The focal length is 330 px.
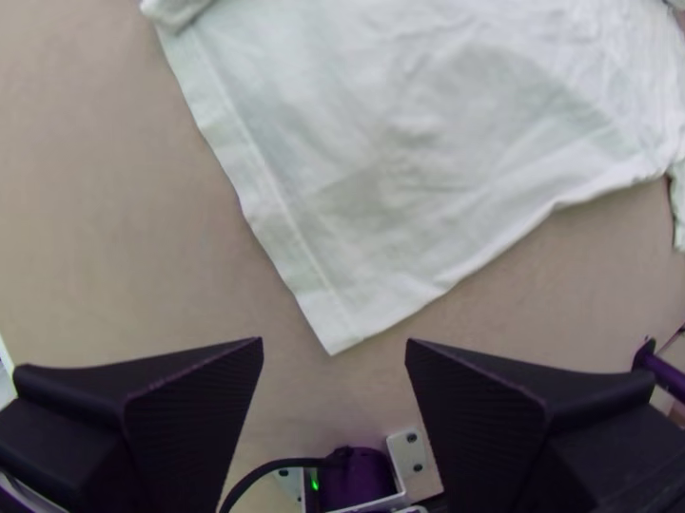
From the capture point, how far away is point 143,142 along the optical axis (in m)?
0.15

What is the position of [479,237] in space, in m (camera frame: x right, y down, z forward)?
(0.081, -0.011, 0.183)

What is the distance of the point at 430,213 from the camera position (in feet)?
0.58

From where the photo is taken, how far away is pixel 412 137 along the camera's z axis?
167mm

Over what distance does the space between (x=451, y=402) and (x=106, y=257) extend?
194 mm

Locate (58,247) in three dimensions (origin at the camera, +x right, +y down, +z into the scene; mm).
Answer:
(-184, -7, 154)

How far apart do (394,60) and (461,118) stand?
0.164 feet

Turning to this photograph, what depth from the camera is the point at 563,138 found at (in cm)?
17.3

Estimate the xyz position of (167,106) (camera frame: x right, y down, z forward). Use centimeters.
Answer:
(-9.5, -8.3, 14.8)

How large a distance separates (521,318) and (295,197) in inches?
6.80

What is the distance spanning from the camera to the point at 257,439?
7.90 inches

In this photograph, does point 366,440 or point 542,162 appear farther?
point 366,440

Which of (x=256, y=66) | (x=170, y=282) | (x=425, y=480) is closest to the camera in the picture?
(x=256, y=66)

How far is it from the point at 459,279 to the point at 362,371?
83mm

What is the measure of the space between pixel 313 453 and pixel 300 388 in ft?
0.21

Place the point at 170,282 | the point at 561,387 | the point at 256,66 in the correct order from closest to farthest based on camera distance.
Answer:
the point at 561,387 → the point at 256,66 → the point at 170,282

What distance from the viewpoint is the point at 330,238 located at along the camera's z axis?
17.4cm

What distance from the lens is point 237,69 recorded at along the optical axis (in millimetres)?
147

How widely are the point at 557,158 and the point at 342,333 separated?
180 mm

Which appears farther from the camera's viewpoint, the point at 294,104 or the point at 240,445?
the point at 240,445

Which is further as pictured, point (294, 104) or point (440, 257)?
point (440, 257)

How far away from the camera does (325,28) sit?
14.7 centimetres

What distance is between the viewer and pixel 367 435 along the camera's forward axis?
0.689ft
